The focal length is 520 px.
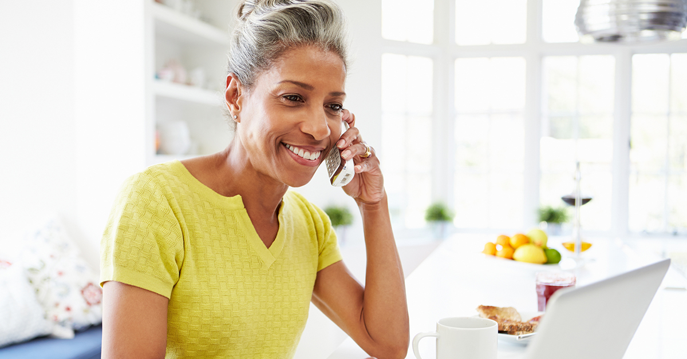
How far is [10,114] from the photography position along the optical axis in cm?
269

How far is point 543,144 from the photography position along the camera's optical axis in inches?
187

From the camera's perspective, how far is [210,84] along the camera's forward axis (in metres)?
3.60

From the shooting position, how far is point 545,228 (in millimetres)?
4688

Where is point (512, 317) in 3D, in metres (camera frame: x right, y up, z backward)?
(0.37, -0.30, -1.14)

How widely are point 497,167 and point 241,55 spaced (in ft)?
13.2

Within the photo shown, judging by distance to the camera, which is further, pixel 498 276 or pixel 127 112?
pixel 127 112

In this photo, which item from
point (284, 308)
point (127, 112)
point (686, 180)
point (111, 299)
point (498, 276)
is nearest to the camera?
point (111, 299)

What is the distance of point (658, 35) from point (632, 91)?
8.98 ft

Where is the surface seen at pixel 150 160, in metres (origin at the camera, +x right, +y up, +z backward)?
(-1.02, 0.10, -2.78)

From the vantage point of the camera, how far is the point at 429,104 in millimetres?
4922

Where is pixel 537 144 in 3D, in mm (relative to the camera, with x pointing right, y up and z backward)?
(1746, 311, -4715)

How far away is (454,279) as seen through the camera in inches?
71.2

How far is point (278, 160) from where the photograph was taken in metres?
1.10

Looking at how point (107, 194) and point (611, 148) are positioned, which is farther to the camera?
point (611, 148)

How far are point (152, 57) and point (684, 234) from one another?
4483 millimetres

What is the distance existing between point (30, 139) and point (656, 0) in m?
2.98

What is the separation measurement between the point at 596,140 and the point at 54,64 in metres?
4.23

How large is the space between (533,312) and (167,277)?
32.6 inches

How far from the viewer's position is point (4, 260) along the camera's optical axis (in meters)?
2.43

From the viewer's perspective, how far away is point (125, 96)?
2754 mm

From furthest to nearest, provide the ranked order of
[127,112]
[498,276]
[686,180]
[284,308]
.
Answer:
1. [686,180]
2. [127,112]
3. [498,276]
4. [284,308]

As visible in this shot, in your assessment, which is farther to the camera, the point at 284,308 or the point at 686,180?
the point at 686,180
